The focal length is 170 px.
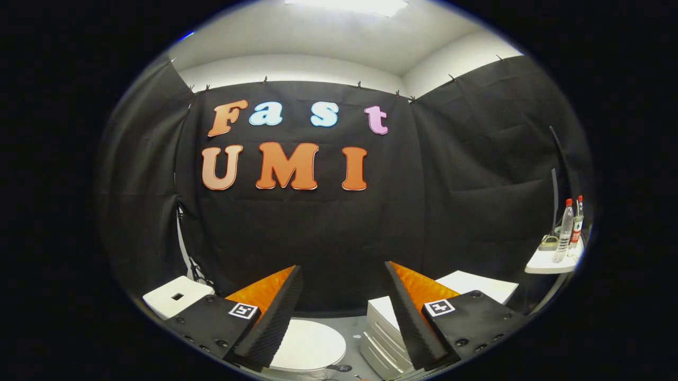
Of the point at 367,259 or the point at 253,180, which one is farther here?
the point at 367,259

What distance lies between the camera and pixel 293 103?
111.5 centimetres

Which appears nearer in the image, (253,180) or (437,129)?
(253,180)

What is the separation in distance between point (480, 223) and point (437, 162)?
0.65m

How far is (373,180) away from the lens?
1.25 m

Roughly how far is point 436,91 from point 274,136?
147.5cm

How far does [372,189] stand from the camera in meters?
1.24

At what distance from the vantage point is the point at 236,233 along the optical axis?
1.01 m

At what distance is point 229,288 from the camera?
1.03 m

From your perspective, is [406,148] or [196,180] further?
[406,148]

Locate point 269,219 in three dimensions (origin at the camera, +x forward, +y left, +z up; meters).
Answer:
(1.060, 0.489, -0.169)

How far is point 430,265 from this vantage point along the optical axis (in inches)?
48.96

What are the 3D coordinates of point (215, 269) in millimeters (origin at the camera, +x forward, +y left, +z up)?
(1013, 1060, -675)

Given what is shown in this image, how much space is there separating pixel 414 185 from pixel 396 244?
559 millimetres

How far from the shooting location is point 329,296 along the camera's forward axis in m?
1.15

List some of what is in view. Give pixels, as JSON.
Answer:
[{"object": "small white shelf", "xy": [551, 262]}, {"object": "white drawer cabinet", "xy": [382, 338]}]

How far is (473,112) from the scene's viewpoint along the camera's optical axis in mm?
859

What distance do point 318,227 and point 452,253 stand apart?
1034 millimetres
